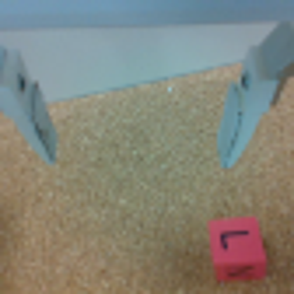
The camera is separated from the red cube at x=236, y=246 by 257 millimeters.
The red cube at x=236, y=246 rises 36 millimeters from the table.
